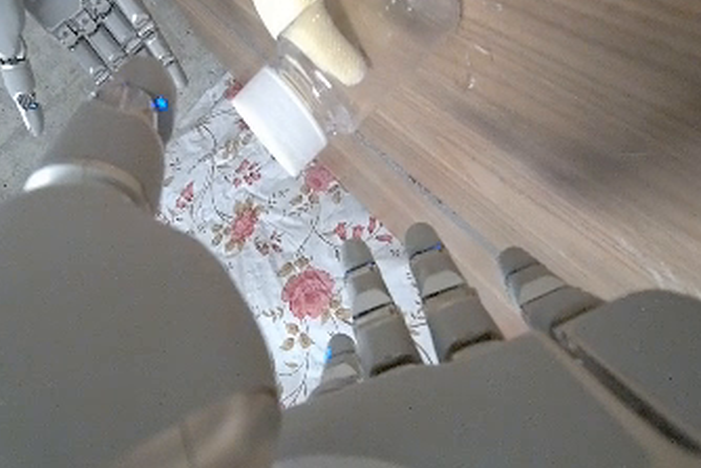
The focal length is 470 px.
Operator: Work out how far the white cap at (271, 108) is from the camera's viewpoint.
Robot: It's about 0.171 m away.
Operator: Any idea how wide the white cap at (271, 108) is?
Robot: Probably around 0.021 m.
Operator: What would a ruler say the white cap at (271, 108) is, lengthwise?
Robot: Maybe 0.035 m.
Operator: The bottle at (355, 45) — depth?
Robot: Looks like 0.166 m.
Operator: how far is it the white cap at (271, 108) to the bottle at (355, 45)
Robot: Close to 0.036 m.
